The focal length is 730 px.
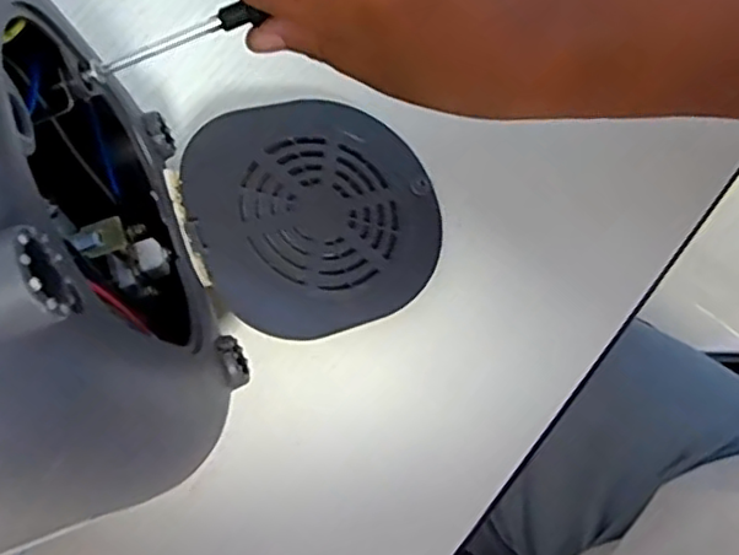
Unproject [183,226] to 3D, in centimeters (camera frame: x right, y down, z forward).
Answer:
(-7.1, -2.0, 28.1)

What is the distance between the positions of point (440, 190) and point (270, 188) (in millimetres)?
79

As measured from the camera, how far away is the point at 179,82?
34.6 centimetres

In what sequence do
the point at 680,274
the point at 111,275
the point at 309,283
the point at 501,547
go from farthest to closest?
the point at 680,274
the point at 501,547
the point at 309,283
the point at 111,275

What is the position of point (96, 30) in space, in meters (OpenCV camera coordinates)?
(-0.134, -0.121, 0.358)

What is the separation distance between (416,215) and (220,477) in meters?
0.142

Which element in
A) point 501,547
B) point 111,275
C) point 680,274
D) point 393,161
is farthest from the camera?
point 680,274

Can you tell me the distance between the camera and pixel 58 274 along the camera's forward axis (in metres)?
0.146

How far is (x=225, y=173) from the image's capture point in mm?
299

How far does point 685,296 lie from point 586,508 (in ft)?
6.506

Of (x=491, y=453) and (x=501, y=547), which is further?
(x=501, y=547)

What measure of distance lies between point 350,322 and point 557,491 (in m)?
0.279

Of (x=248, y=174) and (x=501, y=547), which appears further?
(x=501, y=547)

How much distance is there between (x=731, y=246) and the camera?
2002 millimetres

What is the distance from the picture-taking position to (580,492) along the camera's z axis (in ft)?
1.625

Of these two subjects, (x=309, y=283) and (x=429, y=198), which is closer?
(x=309, y=283)

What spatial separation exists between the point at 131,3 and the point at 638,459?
403 mm

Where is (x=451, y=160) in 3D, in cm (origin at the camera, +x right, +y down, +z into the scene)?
(3.7, -5.4, 33.4)

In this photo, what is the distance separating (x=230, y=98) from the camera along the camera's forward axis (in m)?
0.344

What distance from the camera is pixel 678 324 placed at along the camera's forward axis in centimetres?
229.2

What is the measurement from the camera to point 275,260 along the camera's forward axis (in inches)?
11.66

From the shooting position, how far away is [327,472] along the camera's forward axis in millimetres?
317

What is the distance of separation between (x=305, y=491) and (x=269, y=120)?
0.528 ft
